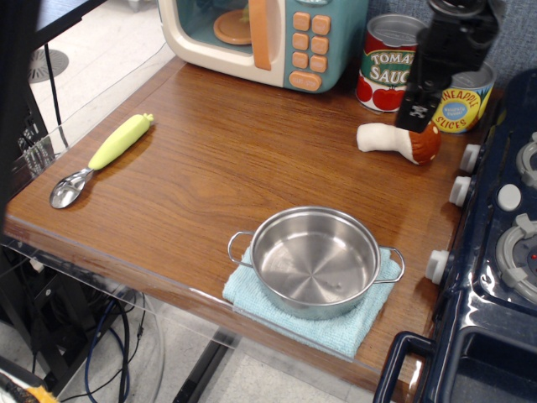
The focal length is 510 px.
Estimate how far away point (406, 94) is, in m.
0.411
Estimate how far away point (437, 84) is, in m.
0.389
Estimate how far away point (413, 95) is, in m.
0.405
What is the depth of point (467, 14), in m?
0.365
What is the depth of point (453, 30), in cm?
38.0
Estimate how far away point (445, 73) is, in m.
0.396
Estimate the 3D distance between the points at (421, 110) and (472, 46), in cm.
5.9
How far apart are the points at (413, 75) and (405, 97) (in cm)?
7.6
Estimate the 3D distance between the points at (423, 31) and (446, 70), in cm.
6.7
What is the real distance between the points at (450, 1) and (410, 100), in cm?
7.8
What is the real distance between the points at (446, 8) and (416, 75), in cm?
10.9
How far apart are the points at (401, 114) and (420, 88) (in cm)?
3.3
